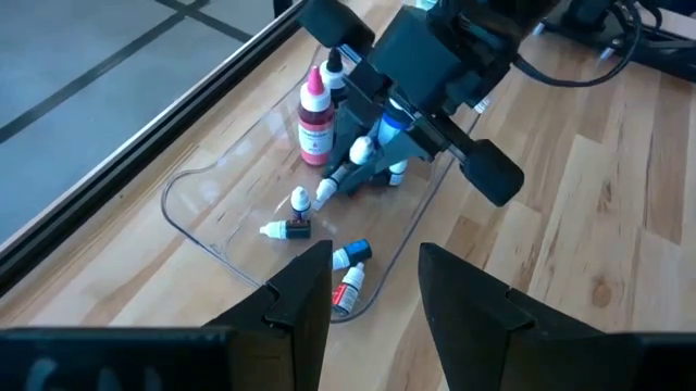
The lateral and vertical move bringing the gripper in line with the larger red bottle is 4 cm to the left and 1 cm up.
The forward offset of the larger red bottle from the gripper's fingertips along the gripper's axis is 25 cm.
